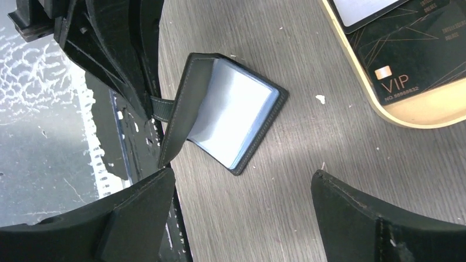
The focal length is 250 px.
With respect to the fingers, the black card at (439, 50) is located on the right.
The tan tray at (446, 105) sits 174 millimeters from the gripper's fingertips.
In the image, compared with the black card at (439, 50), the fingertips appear lower.
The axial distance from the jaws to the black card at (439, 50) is 98 millimeters.
